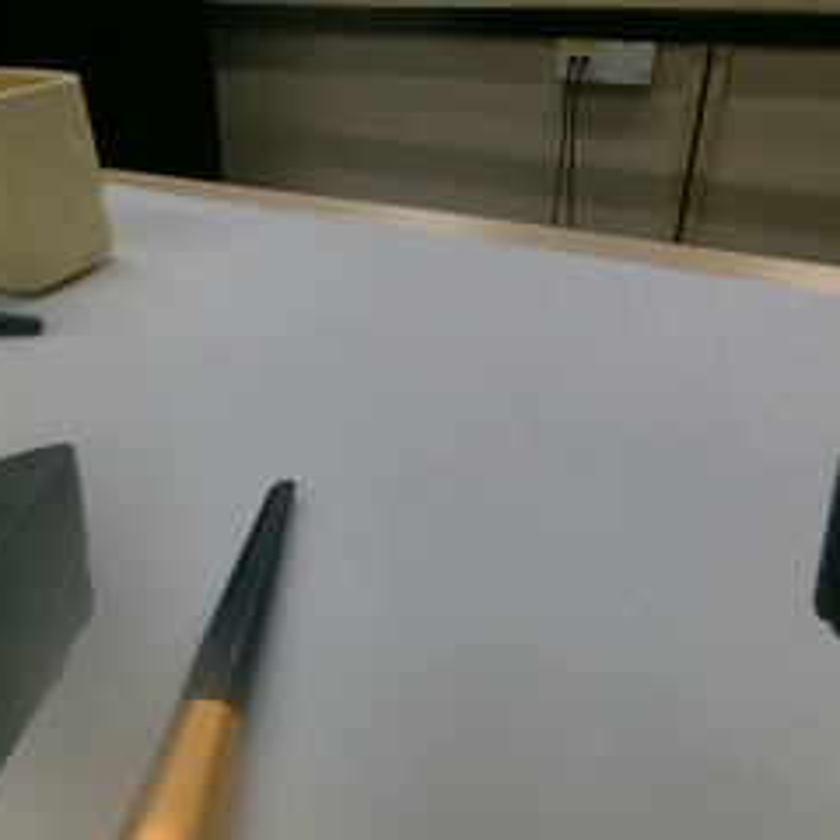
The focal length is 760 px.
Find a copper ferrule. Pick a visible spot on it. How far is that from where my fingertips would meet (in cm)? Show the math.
Where the fingertips would meet: at (443, 463), depth: about 11.2 cm
Copper ferrule: at (176, 796), depth: about 16.5 cm
Forward = object depth - fingertip depth = 16.5 - 11.2 = 5.3 cm
Right of the fingertips: about -5.4 cm
Down from the fingertips: about 7.6 cm
Total distance = sqrt(forward^2 + right^2 + down^2) = sqrt(5.3^2 + (-5.4)^2 + 7.6^2) = 10.7 cm
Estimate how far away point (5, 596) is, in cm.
7.2
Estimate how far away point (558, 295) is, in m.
0.416
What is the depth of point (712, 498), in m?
0.265
